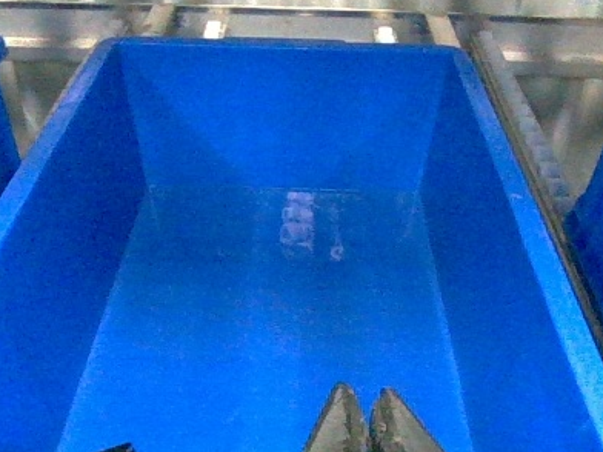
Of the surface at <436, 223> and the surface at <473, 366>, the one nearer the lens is the surface at <473, 366>.
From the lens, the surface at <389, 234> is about 26.0 inches away.
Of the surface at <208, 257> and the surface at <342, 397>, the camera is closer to the surface at <342, 397>.
